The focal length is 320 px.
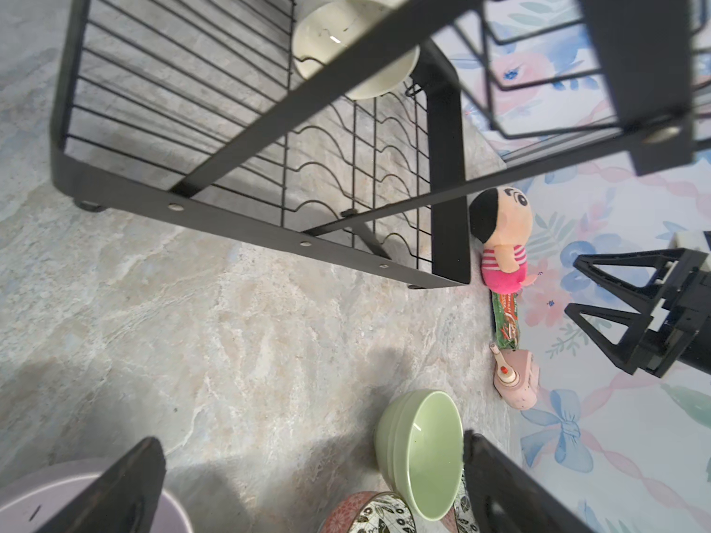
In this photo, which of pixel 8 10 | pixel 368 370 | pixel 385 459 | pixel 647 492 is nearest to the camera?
pixel 8 10

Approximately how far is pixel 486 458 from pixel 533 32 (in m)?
0.64

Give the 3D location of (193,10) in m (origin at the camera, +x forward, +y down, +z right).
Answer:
(0.241, -0.193, -0.131)

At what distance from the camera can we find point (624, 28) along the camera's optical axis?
3.81 inches

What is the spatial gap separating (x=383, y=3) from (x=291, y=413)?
1.069ft

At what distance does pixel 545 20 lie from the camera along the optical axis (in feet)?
1.71

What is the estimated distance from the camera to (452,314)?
0.52 meters

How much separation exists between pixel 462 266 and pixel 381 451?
9.00 inches

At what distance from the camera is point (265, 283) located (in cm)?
27.1

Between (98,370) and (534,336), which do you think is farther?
(534,336)

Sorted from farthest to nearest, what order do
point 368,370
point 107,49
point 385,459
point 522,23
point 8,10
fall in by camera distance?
point 522,23, point 368,370, point 385,459, point 107,49, point 8,10

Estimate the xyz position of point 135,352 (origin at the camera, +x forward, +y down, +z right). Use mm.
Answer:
(190, 53, -145)

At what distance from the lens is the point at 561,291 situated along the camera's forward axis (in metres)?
0.75

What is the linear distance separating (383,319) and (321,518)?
7.86 inches

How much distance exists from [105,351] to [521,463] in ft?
2.52

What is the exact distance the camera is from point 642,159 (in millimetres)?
156

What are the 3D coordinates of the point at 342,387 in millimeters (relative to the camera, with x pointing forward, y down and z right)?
(328, 119, -15)

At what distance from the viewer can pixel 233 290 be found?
24.7 centimetres

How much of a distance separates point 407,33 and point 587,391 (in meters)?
0.80

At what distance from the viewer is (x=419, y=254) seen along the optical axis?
0.46 metres

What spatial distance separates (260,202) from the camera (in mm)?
274

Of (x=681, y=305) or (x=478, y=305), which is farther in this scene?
(x=478, y=305)

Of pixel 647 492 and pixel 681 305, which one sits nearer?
pixel 681 305
